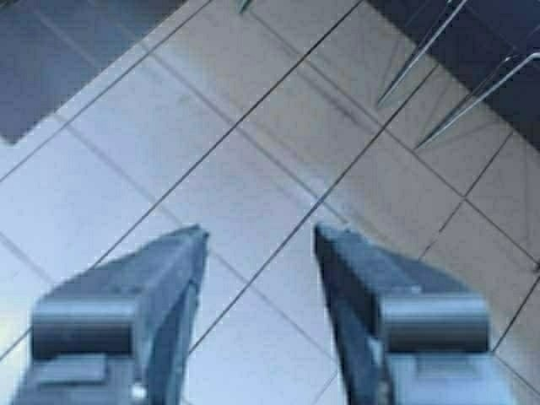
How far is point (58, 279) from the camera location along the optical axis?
1.252 meters

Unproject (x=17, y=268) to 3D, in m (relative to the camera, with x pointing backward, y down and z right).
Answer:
(-1.237, 0.103, -0.563)

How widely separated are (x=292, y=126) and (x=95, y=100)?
0.486 meters

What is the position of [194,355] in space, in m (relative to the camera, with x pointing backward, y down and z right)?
(-1.271, 0.303, -0.176)

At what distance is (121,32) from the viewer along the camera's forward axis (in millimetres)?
1400

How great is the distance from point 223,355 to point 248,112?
1.961 ft

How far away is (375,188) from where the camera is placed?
1411 millimetres

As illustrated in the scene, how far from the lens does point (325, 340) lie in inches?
52.20

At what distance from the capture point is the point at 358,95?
146.0cm

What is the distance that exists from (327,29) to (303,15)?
74mm

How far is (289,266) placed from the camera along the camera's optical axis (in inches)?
53.23

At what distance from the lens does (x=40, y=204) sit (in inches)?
50.45

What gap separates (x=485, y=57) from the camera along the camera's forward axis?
1546 mm

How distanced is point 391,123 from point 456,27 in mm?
349

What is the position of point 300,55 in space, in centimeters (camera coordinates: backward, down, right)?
(-146.2, -43.6, 7.4)

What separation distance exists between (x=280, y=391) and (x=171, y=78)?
2.635ft

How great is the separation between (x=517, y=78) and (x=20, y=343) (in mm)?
1432

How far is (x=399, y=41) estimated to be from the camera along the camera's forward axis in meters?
1.520
